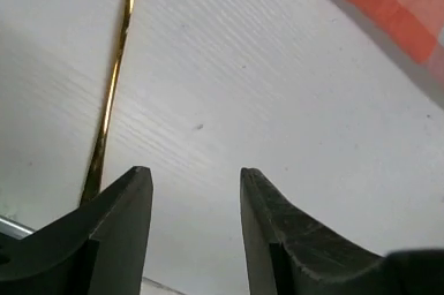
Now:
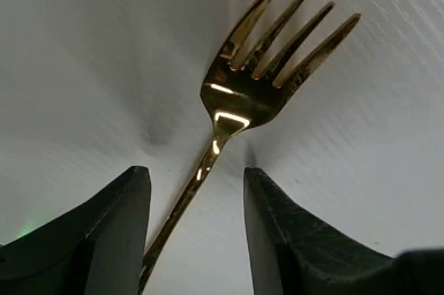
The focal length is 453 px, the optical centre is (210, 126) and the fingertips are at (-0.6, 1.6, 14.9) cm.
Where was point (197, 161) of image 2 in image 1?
[116, 27]
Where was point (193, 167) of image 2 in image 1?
[115, 34]
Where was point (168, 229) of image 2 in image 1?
[107, 110]
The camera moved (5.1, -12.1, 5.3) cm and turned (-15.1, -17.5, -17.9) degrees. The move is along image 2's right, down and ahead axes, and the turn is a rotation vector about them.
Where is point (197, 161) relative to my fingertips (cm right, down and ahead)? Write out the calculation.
In image 1: (116, 27)
Lens distortion: small
Corrected for the turn = (116, 27) rotated by (15.1, 17.5, 17.9) degrees = (310, -112)
Parallax in y = -112 - 161 = -273 px
Pixels from centre = -112 - 126 = -238 px
Depth = (focal length * move down - pixels from centre * move ahead) / parallax = (453 * (-12.1) - (-238) * 5.3) / (-273) = (-5481.3 - (-1261.4)) / (-273) = -4219.9 / (-273) = 15.5 cm
Right of the camera = (x - centre x) * depth / focal length = (197 - 210) * 15.5 / 453 = -0.4 cm
Down from the camera = (y - centre y) * depth / focal length = (161 - 126) * 15.5 / 453 = 1.2 cm
From the fingertips = (right, down, depth) - fingertips = (-0.4, 1.2, 15.5) - (-0.6, 1.6, 14.9) = (0.2, -0.4, 0.6) cm
Between the fingers? maybe
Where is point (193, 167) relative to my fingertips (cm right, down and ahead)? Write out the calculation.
In image 1: (115, 34)
Lens distortion: small
Corrected for the turn = (115, 34) rotated by (15.1, 17.5, 17.9) degrees = (307, -104)
Parallax in y = -104 - 167 = -271 px
Pixels from centre = -104 - 126 = -230 px
Depth = (focal length * move down - pixels from centre * move ahead) / parallax = (453 * (-12.1) - (-230) * 5.3) / (-271) = (-5481.3 - (-1219)) / (-271) = -4262.3 / (-271) = 15.7 cm
Right of the camera = (x - centre x) * depth / focal length = (193 - 210) * 15.7 / 453 = -0.6 cm
Down from the camera = (y - centre y) * depth / focal length = (167 - 126) * 15.7 / 453 = 1.4 cm
From the fingertips = (right, down, depth) - fingertips = (-0.6, 1.4, 15.7) - (-0.6, 1.6, 14.9) = (0.0, -0.2, 0.8) cm
Between the fingers? maybe
